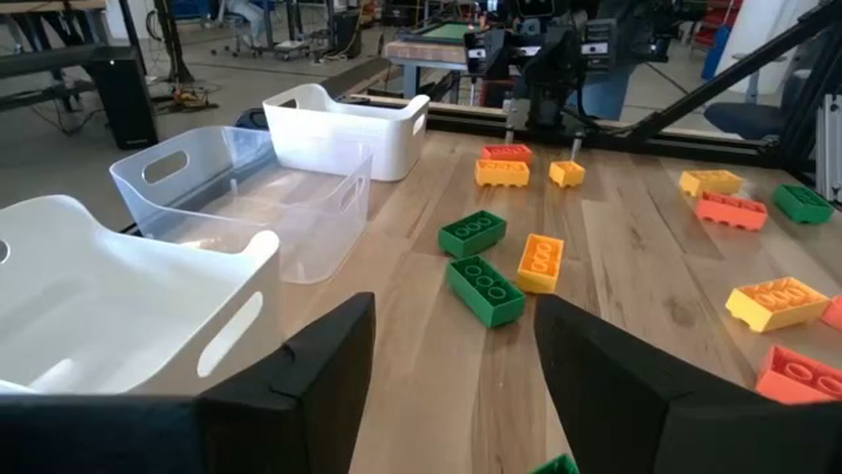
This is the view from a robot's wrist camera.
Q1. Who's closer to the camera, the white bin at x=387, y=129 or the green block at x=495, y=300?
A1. the green block

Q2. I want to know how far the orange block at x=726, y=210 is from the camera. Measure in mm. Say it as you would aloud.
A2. four hundred seventy-one millimetres

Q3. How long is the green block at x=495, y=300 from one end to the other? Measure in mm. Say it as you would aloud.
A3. sixty-eight millimetres

